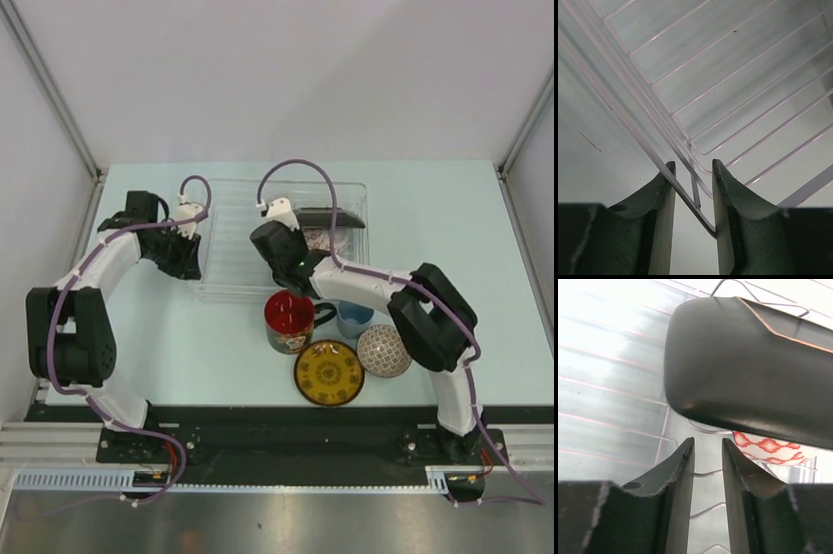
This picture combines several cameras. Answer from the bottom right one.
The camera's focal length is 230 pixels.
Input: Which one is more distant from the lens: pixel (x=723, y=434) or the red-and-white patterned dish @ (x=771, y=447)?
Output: Pixel (x=723, y=434)
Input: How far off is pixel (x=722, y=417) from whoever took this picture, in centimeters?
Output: About 7.8 cm
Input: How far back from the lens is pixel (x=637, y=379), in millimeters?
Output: About 245 mm
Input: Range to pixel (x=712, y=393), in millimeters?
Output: About 78 mm
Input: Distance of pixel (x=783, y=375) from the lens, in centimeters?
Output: About 8.6 cm
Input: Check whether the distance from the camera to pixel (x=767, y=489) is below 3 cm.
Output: No
